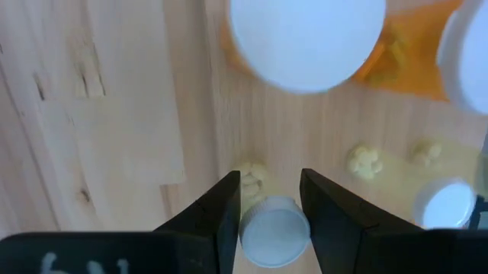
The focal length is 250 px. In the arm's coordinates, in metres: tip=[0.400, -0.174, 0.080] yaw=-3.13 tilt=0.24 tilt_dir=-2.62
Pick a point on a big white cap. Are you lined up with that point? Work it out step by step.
Big white cap: pixel (304, 34)
Going straight down, the gripper lands at: (271, 180)
Gap right in the picture ≈ -0.001 m
Gap up in the picture ≈ 0.055 m
Picture right, in the arm's axes = (cos(yaw), sin(yaw)) = (cos(-3.13), sin(-3.13)) = (-1.000, -0.012)
Picture up, in the arm's axes = (-sin(yaw), cos(yaw)) = (0.012, -1.000)
Move = gap right · picture right + gap up · picture up = -0.001 · (-1.000, -0.012) + 0.055 · (0.012, -1.000) = (0.002, -0.055) m
Target = tip + move = (0.400, -0.174) + (0.002, -0.055) = (0.402, -0.229) m
Length of the move = √(0.002² + (-0.055)²) = 0.055 m
Lined up (within 0.02 m)? 0.055 ≥ 0.02, so no
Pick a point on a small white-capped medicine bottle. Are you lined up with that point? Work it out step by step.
Small white-capped medicine bottle: pixel (274, 232)
Going straight down, the gripper lands at: (271, 180)
Gap right in the picture ≈ -0.006 m
Gap up in the picture ≈ -0.009 m
Picture right, in the arm's axes = (cos(yaw), sin(yaw)) = (cos(-3.13), sin(-3.13)) = (-1.000, -0.012)
Picture up, in the arm's axes = (-sin(yaw), cos(yaw)) = (0.012, -1.000)
Move = gap right · picture right + gap up · picture up = -0.006 · (-1.000, -0.012) + (-0.009) · (0.012, -1.000) = (0.006, 0.009) m
Target = tip + move = (0.400, -0.174) + (0.006, 0.009) = (0.406, -0.165) m
Length of the move = √(0.006² + 0.009²) = 0.011 m
Lined up (within 0.02 m)? 0.011 < 0.02, so yes
